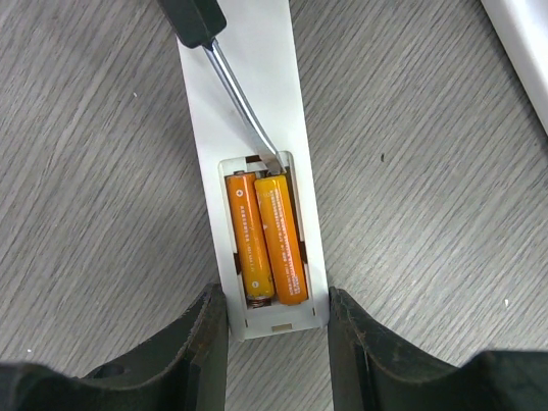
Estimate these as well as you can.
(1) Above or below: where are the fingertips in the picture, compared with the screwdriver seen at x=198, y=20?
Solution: below
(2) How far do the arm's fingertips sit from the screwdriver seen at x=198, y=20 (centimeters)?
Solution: 9.3 centimeters
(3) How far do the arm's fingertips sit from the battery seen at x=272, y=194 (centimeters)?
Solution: 4.2 centimeters
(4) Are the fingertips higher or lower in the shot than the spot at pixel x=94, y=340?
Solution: higher
